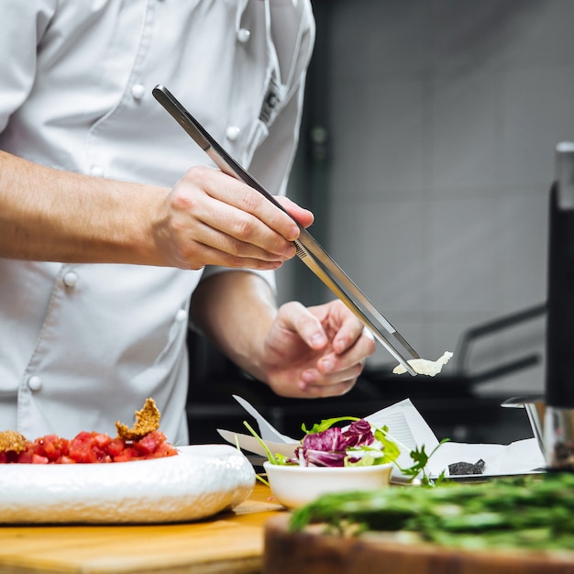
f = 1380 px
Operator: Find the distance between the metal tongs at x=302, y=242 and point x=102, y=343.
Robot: 29 cm.
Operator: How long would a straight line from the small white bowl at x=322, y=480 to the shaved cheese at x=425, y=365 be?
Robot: 18 cm.
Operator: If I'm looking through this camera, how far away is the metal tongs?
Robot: 106 cm.
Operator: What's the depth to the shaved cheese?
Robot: 114 cm.
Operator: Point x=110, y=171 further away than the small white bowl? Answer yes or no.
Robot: Yes.
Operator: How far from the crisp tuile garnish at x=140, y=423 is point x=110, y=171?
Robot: 32 cm.
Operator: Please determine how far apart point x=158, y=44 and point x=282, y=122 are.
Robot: 28 cm.
